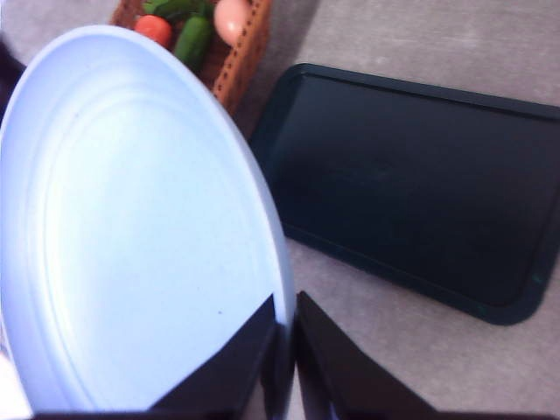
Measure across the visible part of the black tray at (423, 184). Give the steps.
Actual span ≈ 16.3 cm
Opposite edges: (390, 278), (423, 85)
Span in the image = √((423 - 390)² + (278 - 85)²) = 196 px
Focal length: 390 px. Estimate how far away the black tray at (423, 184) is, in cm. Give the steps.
Depth = focal length × actual span / span in the image = 390 × 16.3 / 196 = 32.4 cm
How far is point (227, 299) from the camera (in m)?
0.15
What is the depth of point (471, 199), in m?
0.29
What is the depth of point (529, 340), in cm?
25.8
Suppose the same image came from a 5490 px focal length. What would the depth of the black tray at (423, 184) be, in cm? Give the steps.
Depth = focal length × actual span / span in the image = 5490 × 16.3 / 196 = 456.6 cm
